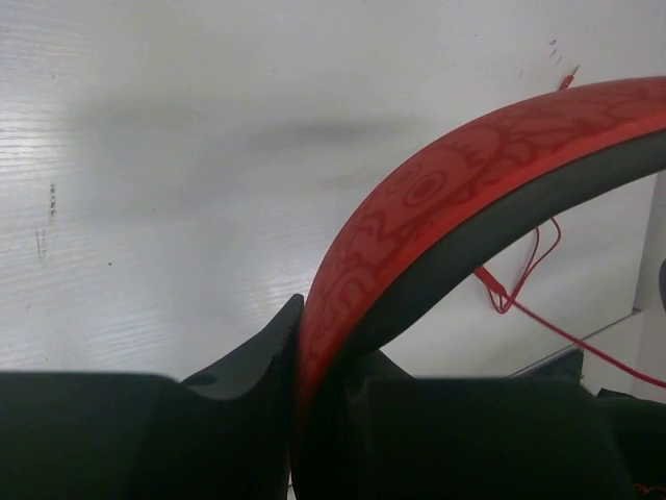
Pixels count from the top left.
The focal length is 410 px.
Q1. How far does the camera sit from point (x=652, y=108) (centimeters)? Just the number.
A1. 6.7

Q2. Point (x=300, y=78) to point (x=596, y=116), how far (centimeters)? Just the number.
A2. 27.2

Q3. In this photo, does point (x=300, y=78) lie less than 20 centimetres from the point the shot was taken from?
A3. no

Q4. Give me the direct distance from point (x=302, y=153) to point (x=526, y=283). In centimeters, please. Just the number.
A4. 35.4

Q5. What's the camera's distance to point (x=134, y=259) (centimeters)? Just the number.
A5. 27.9

Q6. Report the point-to-point distance between point (x=503, y=45) and point (x=652, y=108). In centimeters, please. Just the number.
A6. 40.3

Q7. Quick one: point (x=302, y=153) or point (x=596, y=116), which is farther out from the camera?
A7. point (x=302, y=153)

